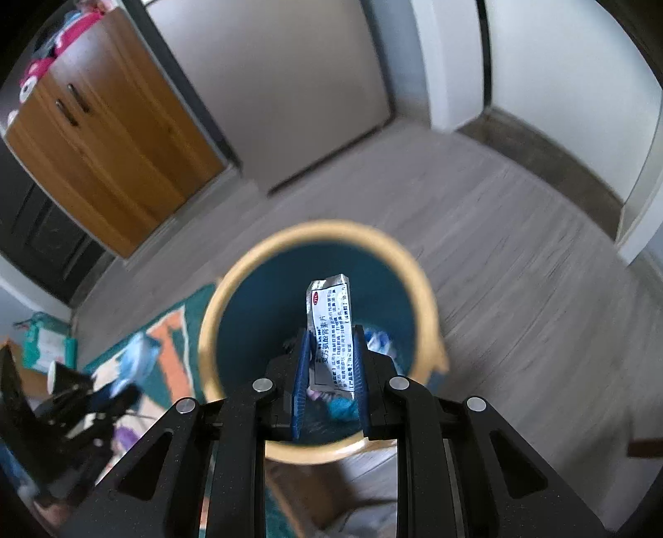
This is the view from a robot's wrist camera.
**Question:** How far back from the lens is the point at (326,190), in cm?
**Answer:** 73.2

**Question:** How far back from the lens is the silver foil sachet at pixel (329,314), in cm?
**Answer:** 11.6

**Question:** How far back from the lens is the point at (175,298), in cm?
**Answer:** 71.3

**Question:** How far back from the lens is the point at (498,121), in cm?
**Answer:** 70.8

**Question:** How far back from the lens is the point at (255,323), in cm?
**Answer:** 34.3

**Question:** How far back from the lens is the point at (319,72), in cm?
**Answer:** 56.8

